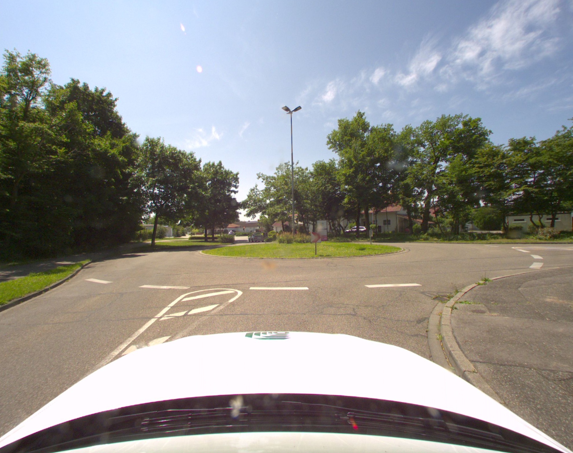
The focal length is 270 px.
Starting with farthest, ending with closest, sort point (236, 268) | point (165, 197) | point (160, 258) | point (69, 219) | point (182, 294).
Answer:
point (165, 197) → point (69, 219) → point (160, 258) → point (236, 268) → point (182, 294)

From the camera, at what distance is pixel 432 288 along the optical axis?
22.6 ft

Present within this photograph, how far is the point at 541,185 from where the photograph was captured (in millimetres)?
26069

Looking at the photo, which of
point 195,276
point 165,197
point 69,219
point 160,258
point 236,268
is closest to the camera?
point 195,276

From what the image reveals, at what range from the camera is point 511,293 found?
579 cm

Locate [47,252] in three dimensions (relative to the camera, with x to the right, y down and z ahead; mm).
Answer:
(-15069, 1586, 15717)

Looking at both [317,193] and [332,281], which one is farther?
[317,193]

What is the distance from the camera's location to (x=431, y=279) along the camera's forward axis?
26.4 feet

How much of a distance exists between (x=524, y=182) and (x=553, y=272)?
23.3m

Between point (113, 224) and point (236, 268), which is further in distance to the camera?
point (113, 224)

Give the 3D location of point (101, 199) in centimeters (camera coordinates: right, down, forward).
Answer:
(-1446, -212, 1985)

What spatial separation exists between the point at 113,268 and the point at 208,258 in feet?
14.0

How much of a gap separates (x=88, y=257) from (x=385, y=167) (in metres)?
31.5

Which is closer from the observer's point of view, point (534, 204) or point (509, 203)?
point (509, 203)

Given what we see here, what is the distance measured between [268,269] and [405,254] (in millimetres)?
7731

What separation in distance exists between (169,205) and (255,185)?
22153mm

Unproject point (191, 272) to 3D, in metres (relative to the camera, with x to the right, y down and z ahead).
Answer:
(-3.45, 1.64, 9.42)

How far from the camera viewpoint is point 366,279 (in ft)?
26.0

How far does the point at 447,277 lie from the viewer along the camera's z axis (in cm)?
825

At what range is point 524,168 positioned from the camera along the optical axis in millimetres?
25945

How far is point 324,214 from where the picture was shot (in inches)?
1528

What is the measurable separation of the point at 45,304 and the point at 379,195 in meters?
33.9

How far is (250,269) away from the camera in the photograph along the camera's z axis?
1000cm
